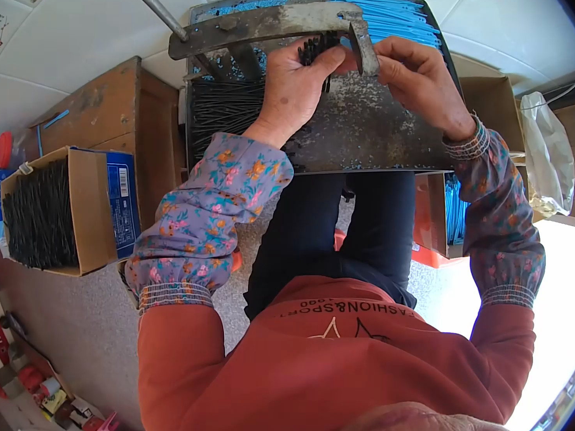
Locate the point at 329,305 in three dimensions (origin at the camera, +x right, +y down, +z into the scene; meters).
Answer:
(0.049, 0.101, 0.254)

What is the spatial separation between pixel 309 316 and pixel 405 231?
0.974 ft

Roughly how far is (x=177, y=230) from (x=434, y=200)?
0.524m

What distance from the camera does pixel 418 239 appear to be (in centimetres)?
59.3

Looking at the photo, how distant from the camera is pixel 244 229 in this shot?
39.67 inches

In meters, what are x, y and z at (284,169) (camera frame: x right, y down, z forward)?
(-0.002, -0.049, 0.256)

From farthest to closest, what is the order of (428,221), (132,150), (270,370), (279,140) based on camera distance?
(428,221) > (132,150) > (279,140) > (270,370)

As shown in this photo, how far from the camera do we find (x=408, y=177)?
407mm

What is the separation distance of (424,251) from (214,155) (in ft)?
2.457

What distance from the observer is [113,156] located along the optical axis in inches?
12.60

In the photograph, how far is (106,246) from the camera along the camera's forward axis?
0.288 metres

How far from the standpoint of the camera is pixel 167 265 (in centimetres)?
21.2

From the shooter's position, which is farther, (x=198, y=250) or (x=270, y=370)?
(x=198, y=250)

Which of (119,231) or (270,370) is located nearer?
(270,370)

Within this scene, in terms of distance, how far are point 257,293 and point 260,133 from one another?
1.086ft

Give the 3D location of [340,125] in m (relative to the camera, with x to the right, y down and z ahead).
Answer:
(0.072, -0.118, 0.294)

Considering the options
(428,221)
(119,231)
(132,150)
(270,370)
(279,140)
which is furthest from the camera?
(428,221)

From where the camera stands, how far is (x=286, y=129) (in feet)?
0.731

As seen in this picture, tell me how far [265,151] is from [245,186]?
40 millimetres

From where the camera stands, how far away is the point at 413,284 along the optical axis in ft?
3.220

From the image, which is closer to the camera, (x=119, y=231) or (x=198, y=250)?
(x=198, y=250)

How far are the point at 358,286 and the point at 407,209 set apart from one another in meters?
0.181

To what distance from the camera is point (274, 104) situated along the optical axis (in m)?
0.208
